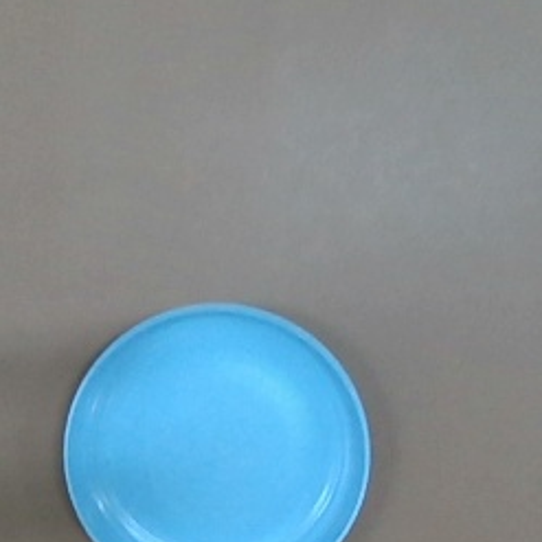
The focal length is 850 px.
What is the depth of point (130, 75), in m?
0.539
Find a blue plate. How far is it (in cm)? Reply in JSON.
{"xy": [216, 453], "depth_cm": 56.8}
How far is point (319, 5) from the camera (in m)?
0.528
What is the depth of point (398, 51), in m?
0.530
